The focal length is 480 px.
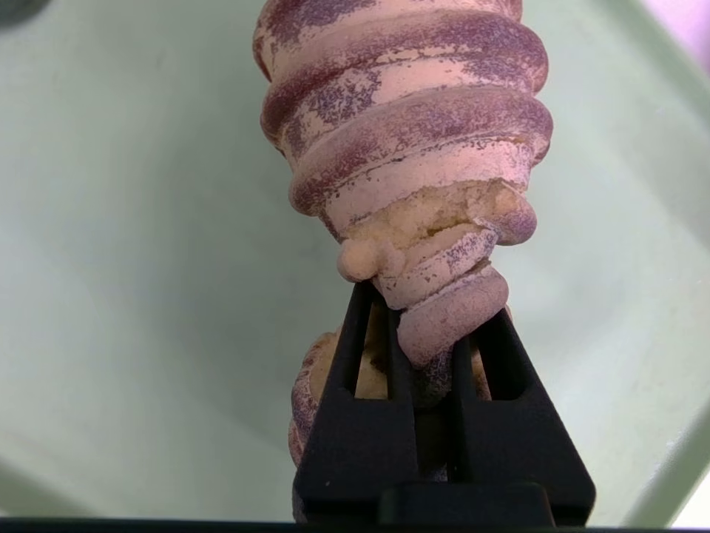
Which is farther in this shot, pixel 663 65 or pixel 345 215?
pixel 663 65

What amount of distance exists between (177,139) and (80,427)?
0.099 meters

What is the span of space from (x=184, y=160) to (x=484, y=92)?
0.112 m

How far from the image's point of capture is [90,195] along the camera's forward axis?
6.08 inches

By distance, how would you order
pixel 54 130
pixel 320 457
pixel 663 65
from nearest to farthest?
pixel 320 457 → pixel 54 130 → pixel 663 65

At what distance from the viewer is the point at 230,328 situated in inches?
6.50

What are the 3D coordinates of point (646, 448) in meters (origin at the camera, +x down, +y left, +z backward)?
(0.079, -0.126, -0.200)

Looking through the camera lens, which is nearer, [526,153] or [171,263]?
[526,153]

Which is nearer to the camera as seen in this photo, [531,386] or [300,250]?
[531,386]

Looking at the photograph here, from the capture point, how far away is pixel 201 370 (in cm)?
16.4

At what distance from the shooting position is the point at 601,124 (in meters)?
0.184

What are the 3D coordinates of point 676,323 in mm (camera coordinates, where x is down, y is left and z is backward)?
(24, -137, -198)

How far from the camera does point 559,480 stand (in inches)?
2.48

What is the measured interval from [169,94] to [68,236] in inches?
2.18

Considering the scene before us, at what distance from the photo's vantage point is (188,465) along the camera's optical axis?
166 mm

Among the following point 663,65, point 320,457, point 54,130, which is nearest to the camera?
point 320,457

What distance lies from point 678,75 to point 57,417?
0.259 m

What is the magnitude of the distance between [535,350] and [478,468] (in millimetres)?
134

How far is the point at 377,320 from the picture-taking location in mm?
96

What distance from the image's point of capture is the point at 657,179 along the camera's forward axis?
7.50 inches

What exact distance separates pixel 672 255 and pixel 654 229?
0.014 meters

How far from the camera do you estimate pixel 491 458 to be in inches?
2.59

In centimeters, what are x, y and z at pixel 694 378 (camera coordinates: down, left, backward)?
(4.9, -14.8, -20.2)
